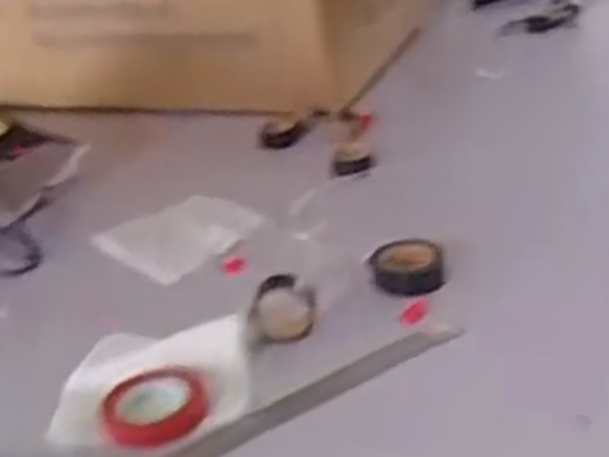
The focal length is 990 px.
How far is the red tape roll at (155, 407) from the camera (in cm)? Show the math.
Opposite edges: (100, 406), (211, 406)
True span ≈ 6.4 cm
Span in the image = 211 − 100 = 111 px
Distance = focal length × true span ÷ span in the image = 990 × 6.4 ÷ 111 = 57.1 cm
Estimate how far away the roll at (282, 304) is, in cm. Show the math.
Opposite edges: (282, 273), (282, 343)
True span ≈ 4.5 cm
Span in the image = 343 − 273 = 70 px
Distance = focal length × true span ÷ span in the image = 990 × 4.5 ÷ 70 = 63.6 cm
